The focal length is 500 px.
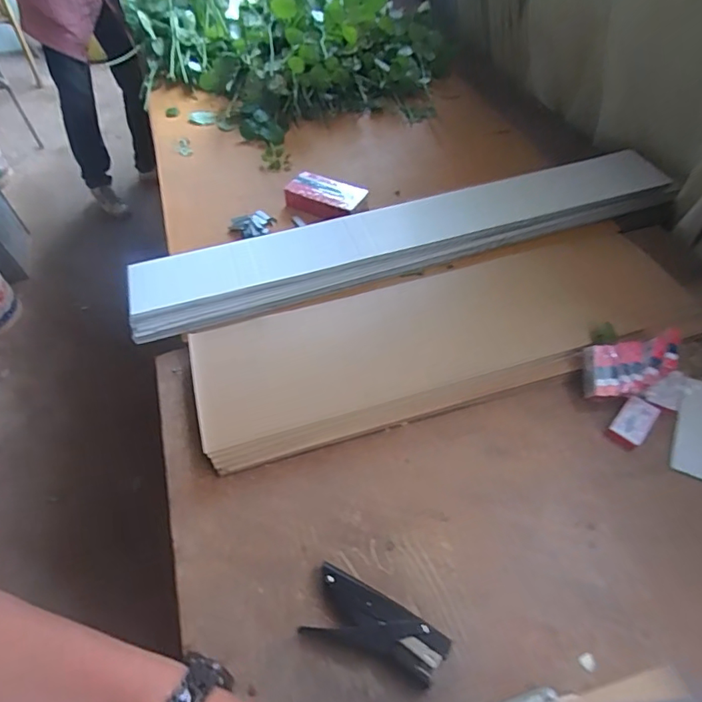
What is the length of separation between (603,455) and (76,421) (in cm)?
146.0

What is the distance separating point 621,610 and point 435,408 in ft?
0.988

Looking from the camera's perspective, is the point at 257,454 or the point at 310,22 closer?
the point at 257,454

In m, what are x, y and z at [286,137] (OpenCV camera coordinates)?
(-0.147, -0.487, 1.135)

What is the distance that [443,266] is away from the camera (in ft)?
2.830

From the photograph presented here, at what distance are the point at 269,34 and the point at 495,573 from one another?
1319 millimetres

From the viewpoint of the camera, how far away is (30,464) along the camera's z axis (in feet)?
4.794

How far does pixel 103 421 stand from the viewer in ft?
5.006

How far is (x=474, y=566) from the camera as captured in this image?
56.6 cm

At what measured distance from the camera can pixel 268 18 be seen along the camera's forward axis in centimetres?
125.3

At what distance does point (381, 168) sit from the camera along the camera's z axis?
1061mm

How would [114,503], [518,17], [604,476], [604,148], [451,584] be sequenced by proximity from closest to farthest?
[451,584] < [604,476] < [604,148] < [518,17] < [114,503]

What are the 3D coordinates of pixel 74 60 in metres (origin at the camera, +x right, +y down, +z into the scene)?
(-0.988, -1.038, 1.776)

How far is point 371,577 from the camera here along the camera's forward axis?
563 millimetres

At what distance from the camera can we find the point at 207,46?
4.337 ft

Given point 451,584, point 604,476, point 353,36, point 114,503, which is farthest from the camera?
point 114,503

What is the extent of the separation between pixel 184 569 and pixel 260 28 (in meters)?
1.281

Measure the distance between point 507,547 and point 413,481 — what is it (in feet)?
0.430

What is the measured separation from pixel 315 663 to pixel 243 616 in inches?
3.51

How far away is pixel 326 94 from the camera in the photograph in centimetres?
117.6

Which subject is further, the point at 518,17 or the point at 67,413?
the point at 67,413

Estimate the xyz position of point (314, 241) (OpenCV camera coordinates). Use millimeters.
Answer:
(-64, -194, 881)

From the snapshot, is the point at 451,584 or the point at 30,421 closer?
the point at 451,584
